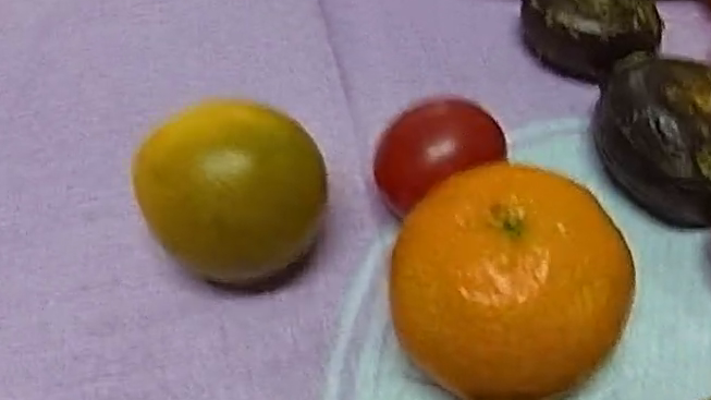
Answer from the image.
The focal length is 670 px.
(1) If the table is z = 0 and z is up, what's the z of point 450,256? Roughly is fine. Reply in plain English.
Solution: It's 3 centimetres up.
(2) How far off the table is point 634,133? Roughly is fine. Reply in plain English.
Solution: Its height is 2 centimetres.
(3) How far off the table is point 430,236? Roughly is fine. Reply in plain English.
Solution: Its height is 3 centimetres.
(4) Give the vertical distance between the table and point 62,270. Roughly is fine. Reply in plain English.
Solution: It's 0 centimetres up.
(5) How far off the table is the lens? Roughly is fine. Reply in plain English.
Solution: The camera is at 12 centimetres.
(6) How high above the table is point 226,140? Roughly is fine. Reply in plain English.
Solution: Its height is 3 centimetres.
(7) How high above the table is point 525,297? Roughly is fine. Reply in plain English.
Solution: Its height is 3 centimetres.
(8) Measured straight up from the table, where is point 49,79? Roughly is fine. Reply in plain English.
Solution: It's 0 centimetres up.
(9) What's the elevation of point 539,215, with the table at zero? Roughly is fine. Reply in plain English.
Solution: Its height is 3 centimetres.
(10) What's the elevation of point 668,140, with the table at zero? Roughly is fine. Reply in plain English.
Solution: It's 2 centimetres up.
